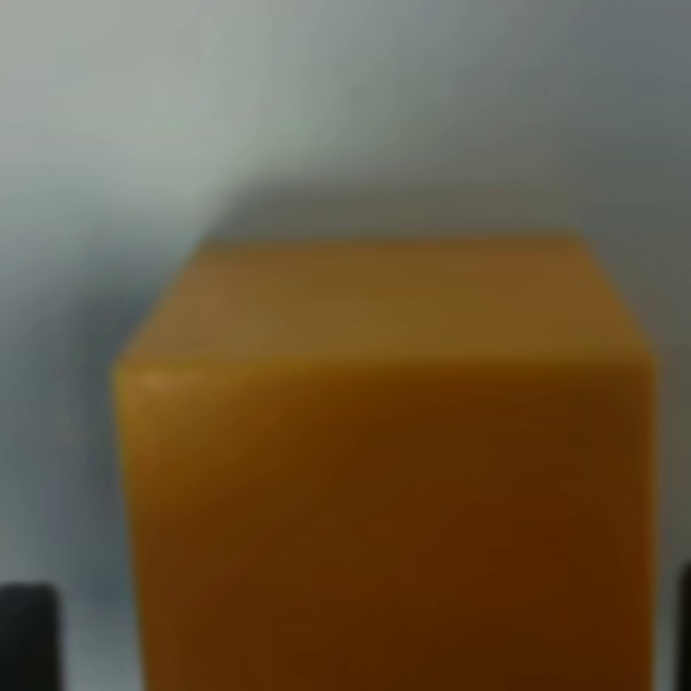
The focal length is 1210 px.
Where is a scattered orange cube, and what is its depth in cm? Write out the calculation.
Position in the image: (384, 501)
Edge pixels: (129, 520), (655, 520)
Size in the image = 655 - 129 = 526 px
Actual size: about 4.5 cm
Depth = focal length * actual size / size in the image = 1210 * 4.5 / 526 = 10.4 cm
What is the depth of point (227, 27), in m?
0.122
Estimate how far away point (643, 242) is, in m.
0.125
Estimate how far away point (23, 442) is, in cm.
13.8
